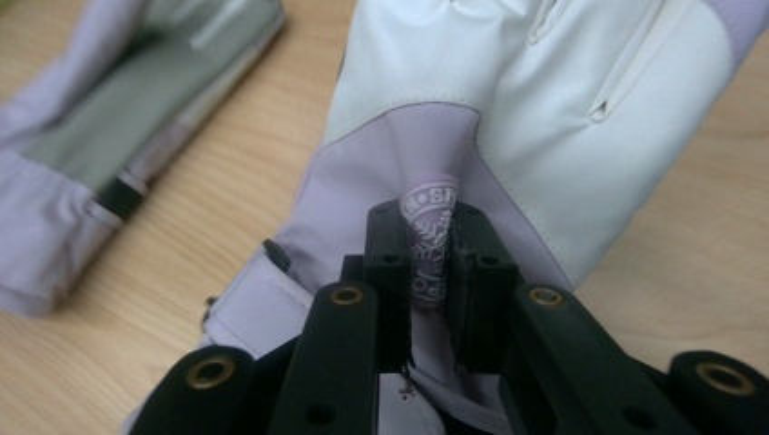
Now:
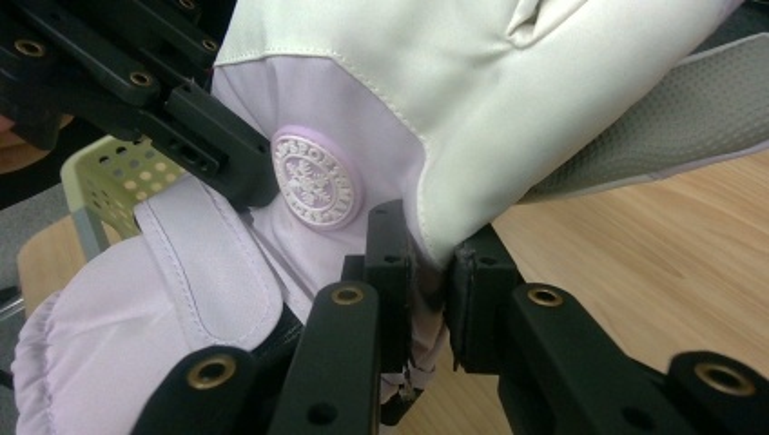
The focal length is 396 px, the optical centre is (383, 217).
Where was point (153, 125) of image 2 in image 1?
moved
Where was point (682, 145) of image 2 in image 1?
out of view
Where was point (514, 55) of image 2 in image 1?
moved
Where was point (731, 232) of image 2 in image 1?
out of view
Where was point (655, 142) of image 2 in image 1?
out of view
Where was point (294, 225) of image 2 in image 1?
out of view
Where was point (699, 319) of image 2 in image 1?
out of view
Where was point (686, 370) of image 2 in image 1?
on the gripper
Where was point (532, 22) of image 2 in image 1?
moved
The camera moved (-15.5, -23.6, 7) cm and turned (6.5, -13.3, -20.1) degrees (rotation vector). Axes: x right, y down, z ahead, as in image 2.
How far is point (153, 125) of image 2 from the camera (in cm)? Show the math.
Same point in image 1: it moved, so can't triangulate
Depth ≈ 10.7 cm
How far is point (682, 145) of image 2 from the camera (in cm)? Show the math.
Same point in image 1: out of view, so can't triangulate
Depth ≈ 8.1 cm
